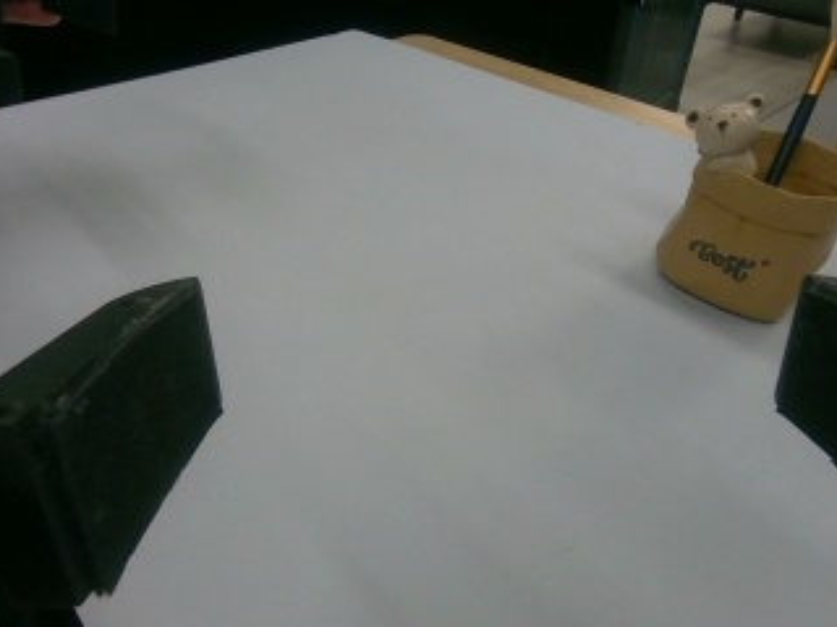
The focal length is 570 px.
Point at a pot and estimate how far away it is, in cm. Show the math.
Position in the image: (751, 236)
Edge pixels: (692, 185), (828, 253)
Apparent size = sqrt((828 - 692)**2 + (253 - 185)**2) = 152 px
True size ~ 7.1 cm
Depth = focal length * true size / apparent size = 570 * 7.1 / 152 = 26.6 cm
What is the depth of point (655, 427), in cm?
24.9
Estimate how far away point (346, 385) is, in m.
0.27
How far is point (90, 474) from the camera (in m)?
0.06
